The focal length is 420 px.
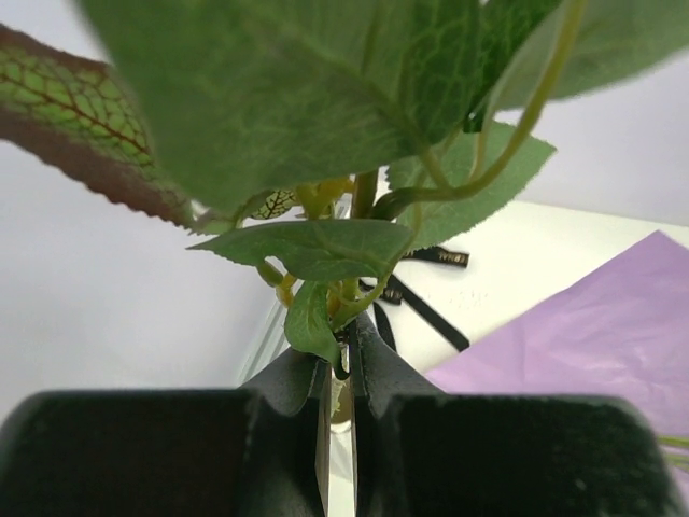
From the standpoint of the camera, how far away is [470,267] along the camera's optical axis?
27.77 inches

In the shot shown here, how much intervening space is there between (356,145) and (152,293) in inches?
17.31

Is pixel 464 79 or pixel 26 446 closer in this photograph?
pixel 26 446

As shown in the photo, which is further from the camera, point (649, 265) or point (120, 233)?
point (649, 265)

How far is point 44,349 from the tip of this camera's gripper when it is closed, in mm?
329

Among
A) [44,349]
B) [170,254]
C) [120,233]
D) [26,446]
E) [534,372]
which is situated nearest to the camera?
[26,446]

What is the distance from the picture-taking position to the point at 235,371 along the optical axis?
67.4cm

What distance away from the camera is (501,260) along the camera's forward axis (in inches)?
27.79

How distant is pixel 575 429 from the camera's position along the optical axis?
0.032 m

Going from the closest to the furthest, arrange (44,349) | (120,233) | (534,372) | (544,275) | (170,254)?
(44,349) → (120,233) → (170,254) → (534,372) → (544,275)

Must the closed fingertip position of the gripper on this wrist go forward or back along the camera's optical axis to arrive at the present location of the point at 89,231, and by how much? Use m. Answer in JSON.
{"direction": "forward", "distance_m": 0.220}

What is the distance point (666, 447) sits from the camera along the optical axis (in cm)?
51.9

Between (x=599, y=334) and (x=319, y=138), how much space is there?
0.660m

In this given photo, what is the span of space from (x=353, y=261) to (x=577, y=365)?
1.980 feet

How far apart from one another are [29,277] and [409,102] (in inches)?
14.35

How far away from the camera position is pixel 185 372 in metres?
0.551

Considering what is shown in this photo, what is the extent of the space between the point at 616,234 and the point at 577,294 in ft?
0.484

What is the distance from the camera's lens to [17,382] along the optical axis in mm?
336

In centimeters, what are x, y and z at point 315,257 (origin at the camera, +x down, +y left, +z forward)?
(-0.2, 0.7, 10.0)

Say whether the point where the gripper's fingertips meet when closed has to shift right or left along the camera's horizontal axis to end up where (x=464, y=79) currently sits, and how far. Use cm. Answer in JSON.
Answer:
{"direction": "right", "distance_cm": 2.3}

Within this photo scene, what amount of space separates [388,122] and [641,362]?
66.4cm

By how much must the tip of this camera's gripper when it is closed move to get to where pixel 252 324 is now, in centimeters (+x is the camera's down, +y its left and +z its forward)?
(8.0, 15.6, 55.0)

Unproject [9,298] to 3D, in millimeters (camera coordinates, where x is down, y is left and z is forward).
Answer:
(25, 256, 317)

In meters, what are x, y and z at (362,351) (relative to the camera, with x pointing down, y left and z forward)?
(0.020, -0.003, 0.099)

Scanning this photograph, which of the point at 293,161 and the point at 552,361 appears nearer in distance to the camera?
the point at 293,161

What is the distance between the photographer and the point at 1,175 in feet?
0.969

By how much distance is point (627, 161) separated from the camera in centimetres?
64.5
